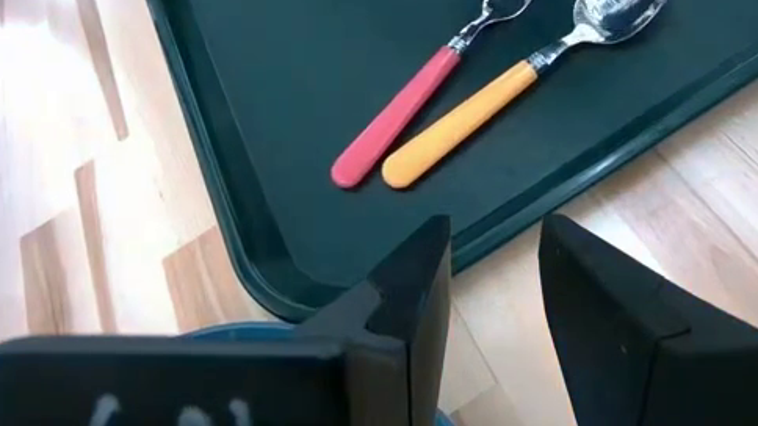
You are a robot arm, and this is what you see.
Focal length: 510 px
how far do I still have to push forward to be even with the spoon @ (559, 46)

17.8 centimeters or so.

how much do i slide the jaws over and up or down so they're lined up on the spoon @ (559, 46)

You'd go 4.9 centimeters right and 1.3 centimeters up.

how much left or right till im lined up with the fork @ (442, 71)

Around 1.4 centimeters left.

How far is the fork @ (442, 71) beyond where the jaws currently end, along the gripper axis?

About 18.6 centimeters, forward only.

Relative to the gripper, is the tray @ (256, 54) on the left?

Yes

